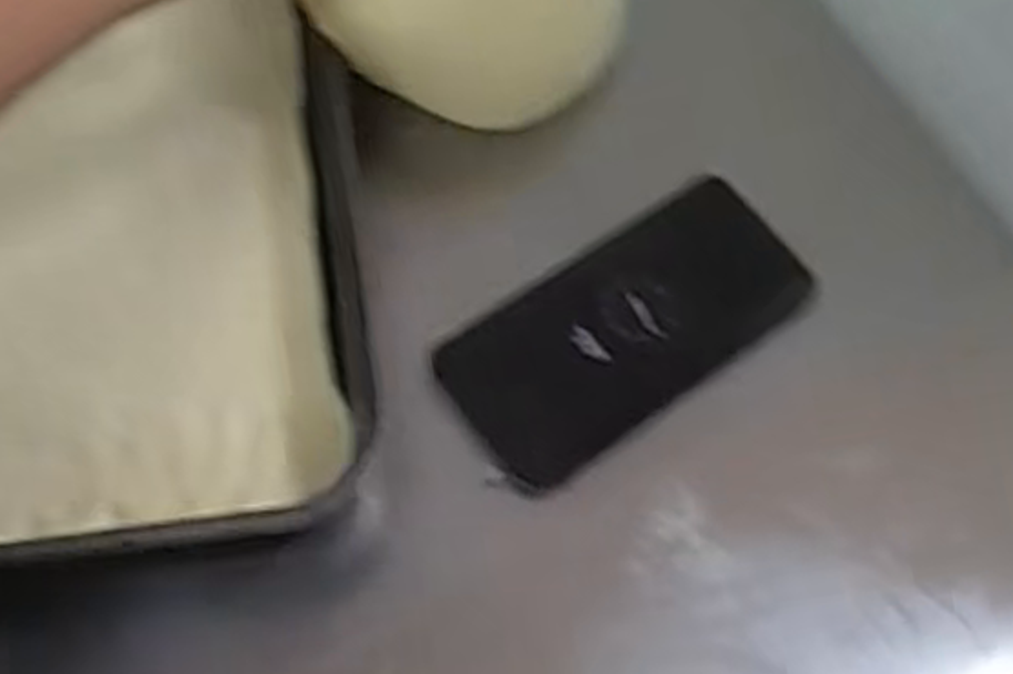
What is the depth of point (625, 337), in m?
0.582
